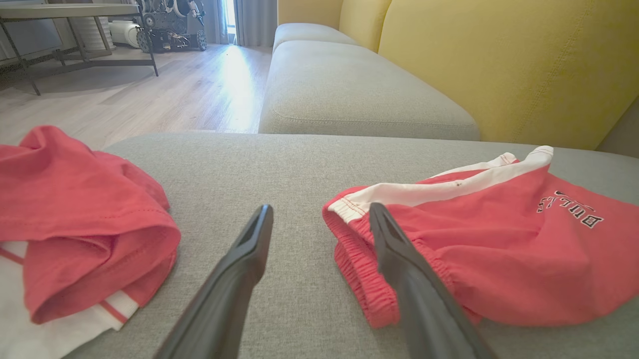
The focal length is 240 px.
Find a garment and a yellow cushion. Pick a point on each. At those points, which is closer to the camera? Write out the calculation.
Garment: at (85, 206), depth ≈ 14.3 cm
Yellow cushion: at (365, 25), depth ≈ 161.7 cm
Comparison: 14.3 < 161.7
Closer: garment
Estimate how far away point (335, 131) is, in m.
0.555
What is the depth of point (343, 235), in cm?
17.7
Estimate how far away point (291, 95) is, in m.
0.604
